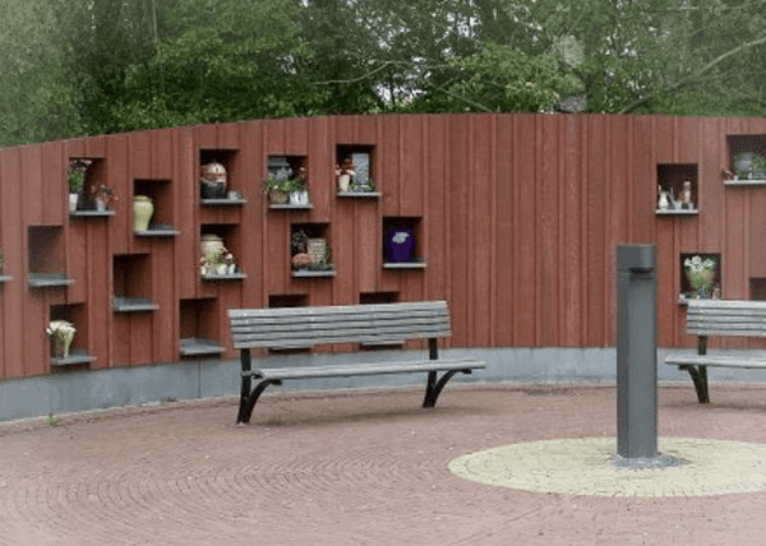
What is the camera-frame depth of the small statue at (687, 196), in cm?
1468.0
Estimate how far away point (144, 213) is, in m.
13.258
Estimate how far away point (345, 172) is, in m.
14.422
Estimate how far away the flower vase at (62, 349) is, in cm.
1262.9
